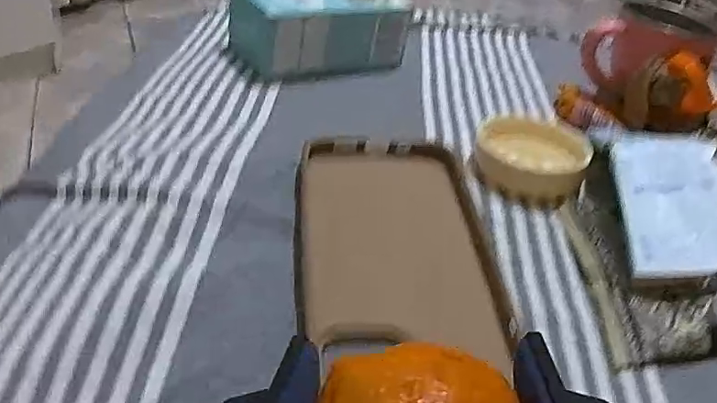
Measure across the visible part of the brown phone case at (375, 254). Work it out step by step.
Real size ~ 7.9 cm
Endpoints: (296, 251), (496, 261)
Size in pixels = sqrt((496 - 296)**2 + (261 - 251)**2) = 200 px
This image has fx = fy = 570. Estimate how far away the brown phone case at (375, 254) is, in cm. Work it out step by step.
Distance from the camera = focal length * real size / size in pixels = 570 * 7.9 / 200 = 22.5 cm
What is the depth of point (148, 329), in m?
0.18
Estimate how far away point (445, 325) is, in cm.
20.0
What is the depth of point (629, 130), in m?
0.34
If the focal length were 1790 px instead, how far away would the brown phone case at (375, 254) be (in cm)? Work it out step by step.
Distance from the camera = focal length * real size / size in pixels = 1790 * 7.9 / 200 = 70.7 cm
